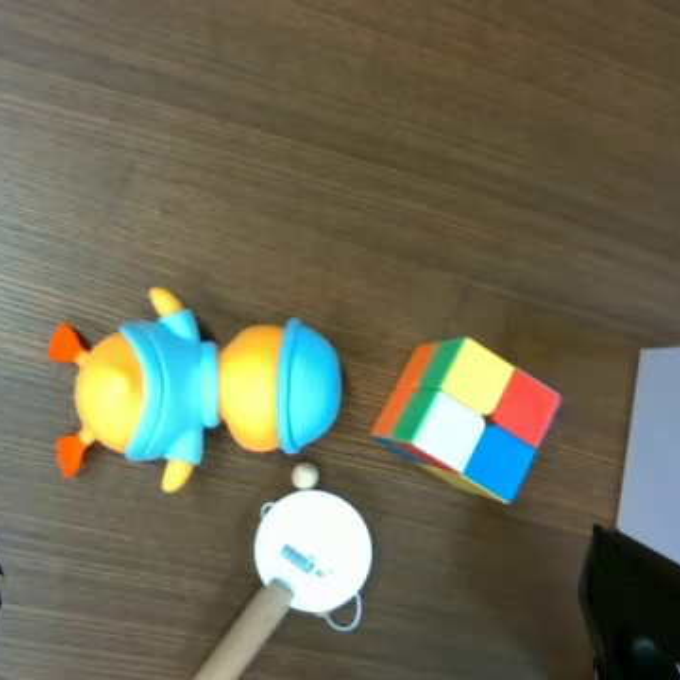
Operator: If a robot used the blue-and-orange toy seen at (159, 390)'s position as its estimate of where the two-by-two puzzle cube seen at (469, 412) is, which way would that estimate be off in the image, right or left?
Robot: left
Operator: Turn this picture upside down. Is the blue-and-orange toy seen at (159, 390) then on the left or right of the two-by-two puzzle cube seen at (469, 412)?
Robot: right
